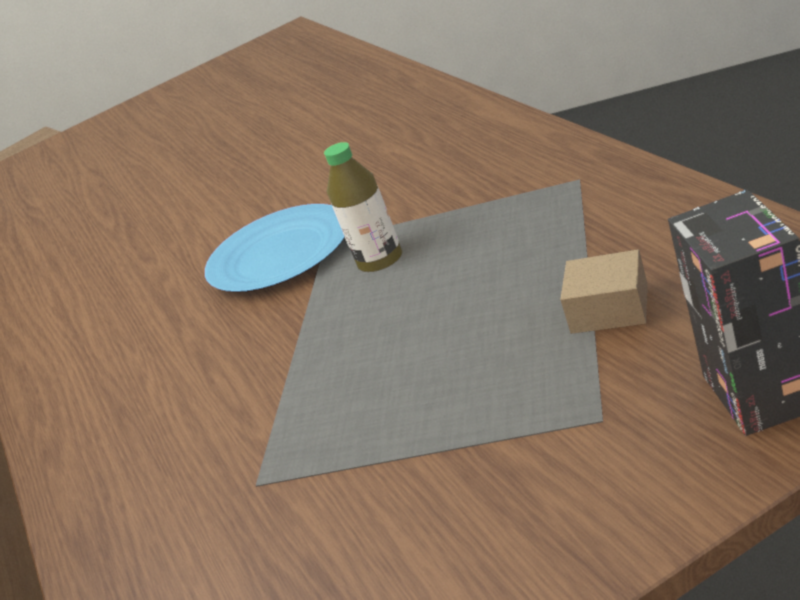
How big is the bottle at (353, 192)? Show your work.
True size ≈ 15.8 cm
Edge pixels: (334, 144), (383, 268)
Size in the image = sqrt((383 - 334)^2 + (268 - 144)^2) = 133 px
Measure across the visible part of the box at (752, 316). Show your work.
True size ≈ 18.8 cm
Edge pixels: (726, 197), (777, 424)
Size in the image = sqrt((777 - 726)^2 + (424 - 197)^2) = 233 px
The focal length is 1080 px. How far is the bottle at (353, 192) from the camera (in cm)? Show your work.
Distance from the camera = focal length * true size / size in the image = 1080 * 15.8 / 133 = 128.3 cm
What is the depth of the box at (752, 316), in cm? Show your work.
Distance from the camera = focal length * true size / size in the image = 1080 * 18.8 / 233 = 87.1 cm
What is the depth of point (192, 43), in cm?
370.8
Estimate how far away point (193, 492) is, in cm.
105.4
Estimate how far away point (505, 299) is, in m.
1.153
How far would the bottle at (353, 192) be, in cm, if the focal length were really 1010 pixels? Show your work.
Distance from the camera = focal length * true size / size in the image = 1010 * 15.8 / 133 = 120.0 cm
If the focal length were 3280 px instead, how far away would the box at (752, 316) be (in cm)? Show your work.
Distance from the camera = focal length * true size / size in the image = 3280 * 18.8 / 233 = 264.7 cm
